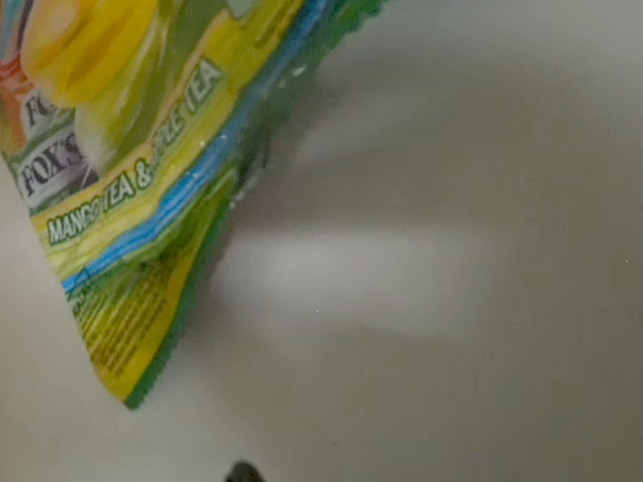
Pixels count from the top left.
Roughly how far is the spot at pixel 273,346 from the spot at pixel 519,352 in the actual scene? (Unit: inches)
=> 1.7 inches or so.
dist the spot at pixel 321,390 to the spot at pixel 540,448? (Unit: inches)
=> They're about 1.4 inches apart.
quick q: the spot at pixel 382,443 under 10 inches from the cam? Answer yes or no.
=> Yes.
Any idea how far the spot at pixel 140,48 is from the spot at pixel 382,443? (Unit: inches)
=> Around 3.2 inches.
